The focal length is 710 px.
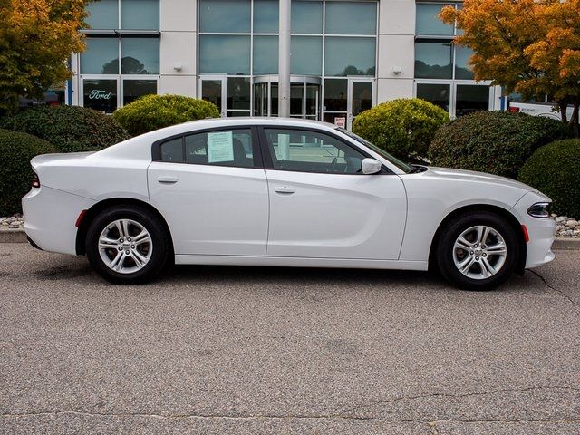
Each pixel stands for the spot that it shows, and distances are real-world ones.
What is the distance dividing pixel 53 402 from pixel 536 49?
8983mm

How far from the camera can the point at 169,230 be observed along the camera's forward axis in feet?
21.8

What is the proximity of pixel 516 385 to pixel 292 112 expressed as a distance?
20201 millimetres

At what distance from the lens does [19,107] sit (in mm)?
12492

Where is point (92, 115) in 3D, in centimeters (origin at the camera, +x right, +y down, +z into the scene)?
(-330, -170, 1194)

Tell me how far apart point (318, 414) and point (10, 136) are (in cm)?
770

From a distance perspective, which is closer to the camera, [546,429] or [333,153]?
[546,429]

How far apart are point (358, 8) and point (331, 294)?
795 inches

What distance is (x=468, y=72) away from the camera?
24.7 meters

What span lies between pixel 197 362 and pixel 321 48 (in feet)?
70.4

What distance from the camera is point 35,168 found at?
680 cm

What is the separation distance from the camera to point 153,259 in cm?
661

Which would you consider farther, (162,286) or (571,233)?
(571,233)

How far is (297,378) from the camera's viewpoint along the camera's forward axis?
4367mm

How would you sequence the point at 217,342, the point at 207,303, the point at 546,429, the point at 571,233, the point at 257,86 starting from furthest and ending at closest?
1. the point at 257,86
2. the point at 571,233
3. the point at 207,303
4. the point at 217,342
5. the point at 546,429

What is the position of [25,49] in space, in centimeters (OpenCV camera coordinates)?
(-435, -277, 1177)

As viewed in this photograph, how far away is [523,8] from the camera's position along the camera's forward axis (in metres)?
11.1

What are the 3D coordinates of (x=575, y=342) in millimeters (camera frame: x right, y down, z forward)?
(2057, 899, 5152)

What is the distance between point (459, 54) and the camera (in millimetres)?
24812

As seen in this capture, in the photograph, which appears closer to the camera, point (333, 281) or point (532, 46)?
point (333, 281)

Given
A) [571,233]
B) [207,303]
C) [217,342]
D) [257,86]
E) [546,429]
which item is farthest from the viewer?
[257,86]

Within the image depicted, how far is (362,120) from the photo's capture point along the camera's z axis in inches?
583

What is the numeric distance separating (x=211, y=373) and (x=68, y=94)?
21.5 m
